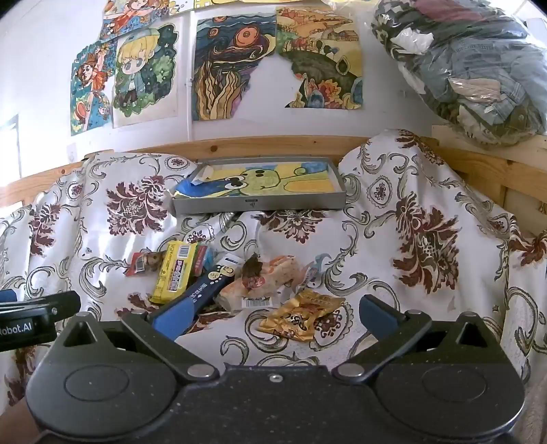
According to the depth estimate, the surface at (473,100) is 0.337 m from the camera.
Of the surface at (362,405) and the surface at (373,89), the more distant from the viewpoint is the surface at (373,89).
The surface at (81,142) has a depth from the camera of 0.724 m.
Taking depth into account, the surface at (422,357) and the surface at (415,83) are 0.689 m apart.
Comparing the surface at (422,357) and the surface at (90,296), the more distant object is the surface at (90,296).
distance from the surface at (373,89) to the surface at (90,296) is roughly 0.865 m
